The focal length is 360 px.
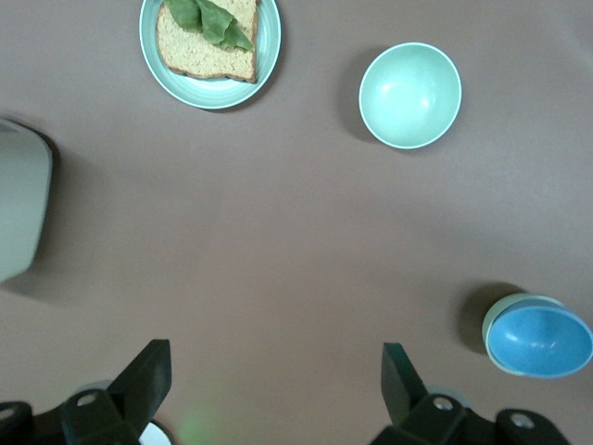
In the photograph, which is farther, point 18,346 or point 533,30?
point 18,346

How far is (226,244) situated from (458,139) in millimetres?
398

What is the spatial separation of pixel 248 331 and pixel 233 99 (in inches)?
15.14

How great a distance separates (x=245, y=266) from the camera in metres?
0.601

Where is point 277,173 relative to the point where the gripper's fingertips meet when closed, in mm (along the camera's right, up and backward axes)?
(-24, 145, -398)

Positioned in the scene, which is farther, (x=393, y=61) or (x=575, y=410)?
(x=575, y=410)

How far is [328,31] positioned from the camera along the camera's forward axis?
51.2 cm

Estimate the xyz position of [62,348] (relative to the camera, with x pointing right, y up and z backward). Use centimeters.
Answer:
(-43.6, -22.4, -65.5)

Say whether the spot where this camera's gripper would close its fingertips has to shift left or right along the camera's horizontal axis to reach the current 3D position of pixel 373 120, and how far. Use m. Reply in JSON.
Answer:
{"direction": "right", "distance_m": 0.116}

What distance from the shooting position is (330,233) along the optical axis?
0.582m

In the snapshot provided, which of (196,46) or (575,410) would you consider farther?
(575,410)

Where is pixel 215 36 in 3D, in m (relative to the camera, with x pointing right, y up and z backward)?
(-0.112, 0.253, -0.476)

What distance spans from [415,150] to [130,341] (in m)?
0.590

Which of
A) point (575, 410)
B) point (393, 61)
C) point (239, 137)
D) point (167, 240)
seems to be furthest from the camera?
point (575, 410)

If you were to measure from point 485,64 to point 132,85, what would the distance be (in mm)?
521

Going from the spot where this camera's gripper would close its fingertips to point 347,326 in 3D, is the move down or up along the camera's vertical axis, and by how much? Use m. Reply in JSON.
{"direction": "down", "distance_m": 0.111}

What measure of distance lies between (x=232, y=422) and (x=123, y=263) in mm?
359

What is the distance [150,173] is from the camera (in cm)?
57.1

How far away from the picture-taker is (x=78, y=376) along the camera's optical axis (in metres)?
0.668

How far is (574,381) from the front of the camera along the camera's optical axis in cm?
62.5

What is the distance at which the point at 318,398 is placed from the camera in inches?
25.82

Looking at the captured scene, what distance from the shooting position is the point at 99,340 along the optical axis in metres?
0.648

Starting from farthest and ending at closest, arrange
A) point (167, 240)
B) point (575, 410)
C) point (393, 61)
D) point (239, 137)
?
point (575, 410) > point (167, 240) > point (239, 137) > point (393, 61)

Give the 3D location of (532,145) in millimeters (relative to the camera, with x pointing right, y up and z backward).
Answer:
(351, 123, -536)

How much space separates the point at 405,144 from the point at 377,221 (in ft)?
0.432

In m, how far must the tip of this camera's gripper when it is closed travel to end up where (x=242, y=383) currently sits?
0.549

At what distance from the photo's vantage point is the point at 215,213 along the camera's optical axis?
0.582m
